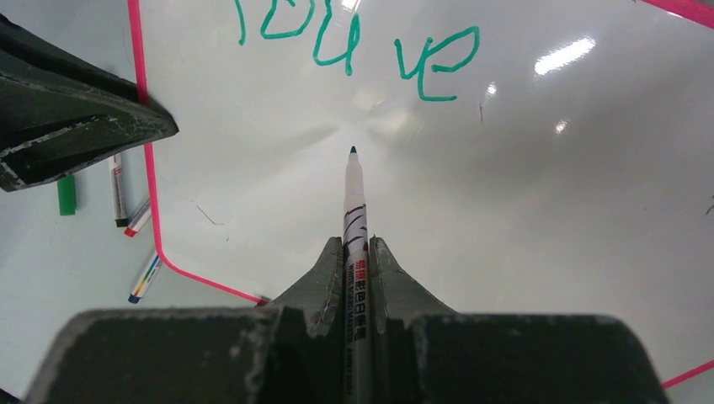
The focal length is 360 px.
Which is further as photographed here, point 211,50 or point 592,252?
point 592,252

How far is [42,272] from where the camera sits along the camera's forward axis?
322mm

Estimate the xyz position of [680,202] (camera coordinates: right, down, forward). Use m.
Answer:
(0.168, -0.001, 0.188)

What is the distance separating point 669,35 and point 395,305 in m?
0.166

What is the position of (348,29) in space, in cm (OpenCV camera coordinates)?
(-0.6, -8.0, 16.6)

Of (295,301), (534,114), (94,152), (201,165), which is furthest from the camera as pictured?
(201,165)

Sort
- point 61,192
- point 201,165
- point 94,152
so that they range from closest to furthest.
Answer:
point 94,152, point 201,165, point 61,192

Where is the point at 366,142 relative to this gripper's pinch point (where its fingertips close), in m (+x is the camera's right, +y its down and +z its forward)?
(0.004, -0.051, 0.051)

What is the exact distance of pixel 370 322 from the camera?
6.7 cm

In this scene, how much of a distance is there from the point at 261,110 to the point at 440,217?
0.401 feet

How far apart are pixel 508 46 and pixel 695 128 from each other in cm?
9.6

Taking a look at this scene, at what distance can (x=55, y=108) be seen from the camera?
175 millimetres

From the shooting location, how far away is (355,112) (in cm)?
19.1

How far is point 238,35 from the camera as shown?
0.174 metres

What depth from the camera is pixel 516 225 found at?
21.7cm

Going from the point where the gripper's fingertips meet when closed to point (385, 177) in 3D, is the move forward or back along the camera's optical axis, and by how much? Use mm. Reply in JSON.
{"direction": "forward", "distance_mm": 63}

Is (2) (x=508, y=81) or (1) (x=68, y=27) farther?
(1) (x=68, y=27)

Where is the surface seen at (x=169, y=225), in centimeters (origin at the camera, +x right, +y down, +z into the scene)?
(-14.6, 1.6, 27.5)

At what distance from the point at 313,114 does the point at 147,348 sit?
0.174m

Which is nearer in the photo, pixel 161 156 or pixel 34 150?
pixel 34 150

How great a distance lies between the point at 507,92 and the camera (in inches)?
6.74

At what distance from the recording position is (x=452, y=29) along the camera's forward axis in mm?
160

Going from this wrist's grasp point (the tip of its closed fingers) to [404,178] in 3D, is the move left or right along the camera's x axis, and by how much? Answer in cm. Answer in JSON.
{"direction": "right", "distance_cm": 2.6}

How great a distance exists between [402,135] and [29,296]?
363 millimetres

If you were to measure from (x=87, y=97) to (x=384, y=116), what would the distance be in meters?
0.150

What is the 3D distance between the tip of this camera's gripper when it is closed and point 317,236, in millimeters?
108

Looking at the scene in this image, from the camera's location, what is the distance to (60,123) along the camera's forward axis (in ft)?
0.595
